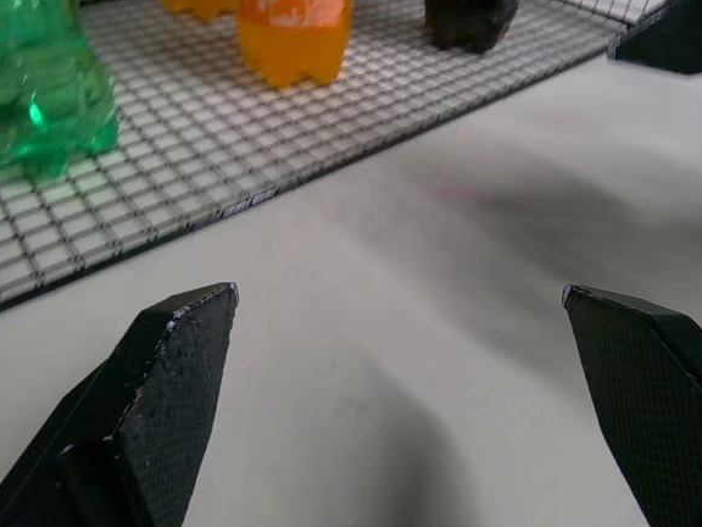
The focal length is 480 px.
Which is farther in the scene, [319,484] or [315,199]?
[315,199]

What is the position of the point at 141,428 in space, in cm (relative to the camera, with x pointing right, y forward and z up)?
(-2.7, 6.2, -2.1)

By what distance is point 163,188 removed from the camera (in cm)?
19.3

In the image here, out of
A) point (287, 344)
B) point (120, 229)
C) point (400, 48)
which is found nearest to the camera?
point (287, 344)

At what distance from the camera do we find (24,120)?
0.573ft

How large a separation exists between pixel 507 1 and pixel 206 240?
9.32 inches

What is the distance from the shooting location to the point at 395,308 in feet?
0.504

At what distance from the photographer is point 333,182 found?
0.660 feet

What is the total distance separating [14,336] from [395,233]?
12.4 cm

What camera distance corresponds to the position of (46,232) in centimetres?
17.0

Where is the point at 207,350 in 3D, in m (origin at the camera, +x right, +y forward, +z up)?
(-0.026, 0.086, -0.016)

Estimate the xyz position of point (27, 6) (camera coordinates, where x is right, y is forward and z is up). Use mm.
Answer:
(-105, 155, 83)

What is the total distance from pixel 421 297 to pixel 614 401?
8.0 cm

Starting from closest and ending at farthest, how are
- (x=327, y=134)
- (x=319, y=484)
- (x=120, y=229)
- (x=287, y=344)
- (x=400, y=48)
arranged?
(x=319, y=484) → (x=287, y=344) → (x=120, y=229) → (x=327, y=134) → (x=400, y=48)

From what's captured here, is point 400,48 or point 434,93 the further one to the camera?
point 400,48

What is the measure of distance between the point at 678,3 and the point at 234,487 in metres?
0.193

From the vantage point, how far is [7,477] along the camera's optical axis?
0.054 meters

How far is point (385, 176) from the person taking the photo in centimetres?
20.7

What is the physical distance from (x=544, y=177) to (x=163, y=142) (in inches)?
6.75

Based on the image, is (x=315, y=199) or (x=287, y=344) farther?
(x=315, y=199)

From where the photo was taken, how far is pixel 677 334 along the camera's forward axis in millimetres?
69

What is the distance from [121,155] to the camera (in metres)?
0.208
